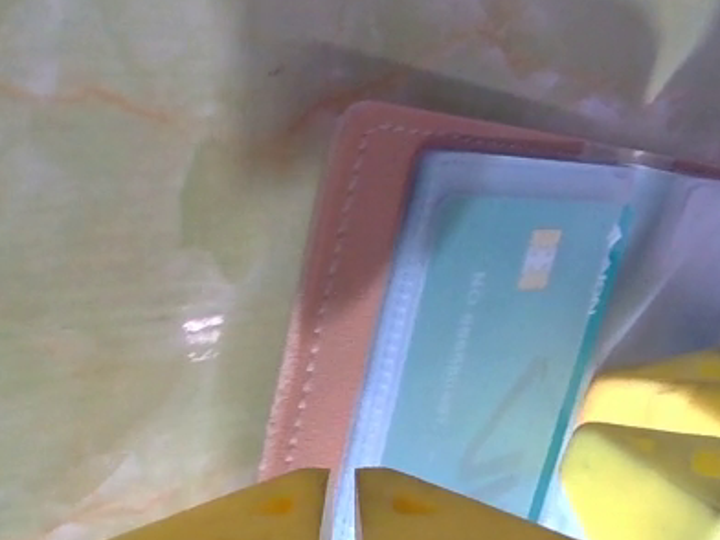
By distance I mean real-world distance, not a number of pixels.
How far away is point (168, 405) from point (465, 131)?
61 millimetres

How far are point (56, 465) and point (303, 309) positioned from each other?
1.54 inches

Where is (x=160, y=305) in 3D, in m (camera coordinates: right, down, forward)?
(-0.026, 0.005, 0.095)

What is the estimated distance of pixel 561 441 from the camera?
15.6cm

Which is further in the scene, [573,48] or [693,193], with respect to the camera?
[693,193]

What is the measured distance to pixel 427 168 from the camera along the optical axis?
0.103m

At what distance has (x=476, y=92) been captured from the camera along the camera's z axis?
4.69 inches

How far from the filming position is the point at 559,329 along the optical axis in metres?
0.139

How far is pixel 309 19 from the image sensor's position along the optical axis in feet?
0.309

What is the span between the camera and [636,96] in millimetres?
150

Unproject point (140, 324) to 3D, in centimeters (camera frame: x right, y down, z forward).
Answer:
(-2.9, 0.7, 9.4)

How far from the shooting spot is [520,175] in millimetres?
116

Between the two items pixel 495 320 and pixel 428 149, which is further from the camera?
pixel 495 320

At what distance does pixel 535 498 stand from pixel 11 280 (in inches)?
4.60

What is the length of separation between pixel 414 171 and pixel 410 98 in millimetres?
15

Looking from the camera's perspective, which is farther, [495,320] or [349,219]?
[495,320]

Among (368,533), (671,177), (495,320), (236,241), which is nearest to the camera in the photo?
(368,533)

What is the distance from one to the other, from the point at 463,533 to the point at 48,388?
0.173 feet

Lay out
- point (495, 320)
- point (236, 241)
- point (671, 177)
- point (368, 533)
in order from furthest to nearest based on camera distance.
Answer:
point (671, 177)
point (495, 320)
point (236, 241)
point (368, 533)

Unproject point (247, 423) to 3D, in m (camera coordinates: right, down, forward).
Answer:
(-0.018, 0.024, 0.112)

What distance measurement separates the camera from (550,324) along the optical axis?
5.34 inches

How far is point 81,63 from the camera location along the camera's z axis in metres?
0.078
